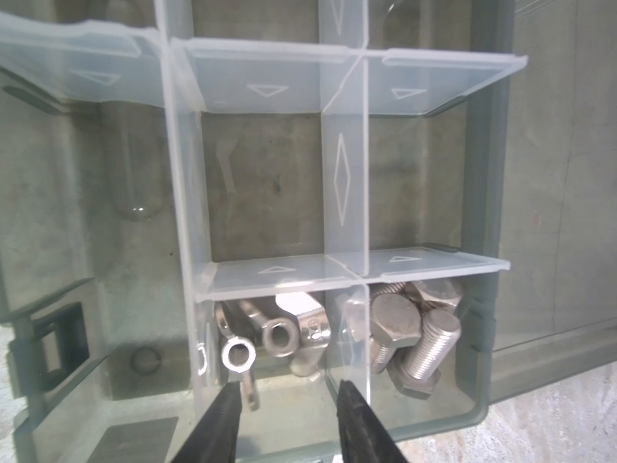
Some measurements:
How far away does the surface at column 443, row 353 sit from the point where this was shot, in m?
~0.123 m
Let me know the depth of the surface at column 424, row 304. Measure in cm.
~13.0 cm
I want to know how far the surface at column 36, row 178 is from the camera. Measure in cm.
~11.3 cm
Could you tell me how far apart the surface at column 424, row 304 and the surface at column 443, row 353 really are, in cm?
~2.2 cm
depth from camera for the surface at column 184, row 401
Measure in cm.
~13.9 cm
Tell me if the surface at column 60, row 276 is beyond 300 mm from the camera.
nope
